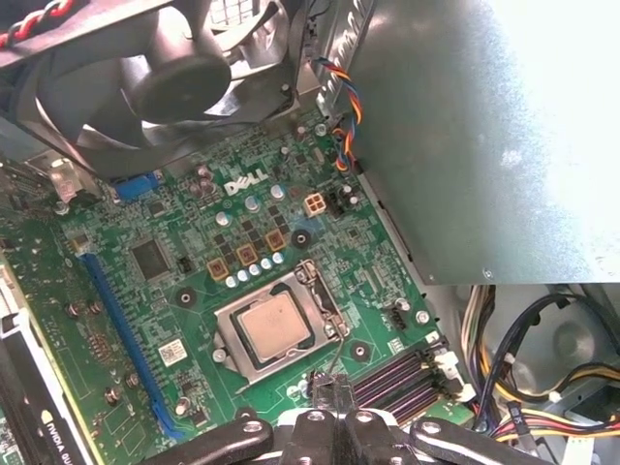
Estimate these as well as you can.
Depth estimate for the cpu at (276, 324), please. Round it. Approximately 22 cm.
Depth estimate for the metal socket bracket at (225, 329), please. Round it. Approximately 22 cm.
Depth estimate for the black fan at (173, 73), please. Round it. Approximately 12 cm.
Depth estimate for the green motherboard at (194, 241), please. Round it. Approximately 22 cm.
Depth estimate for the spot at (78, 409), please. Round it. Approximately 14 cm.
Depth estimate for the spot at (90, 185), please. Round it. Approximately 21 cm.
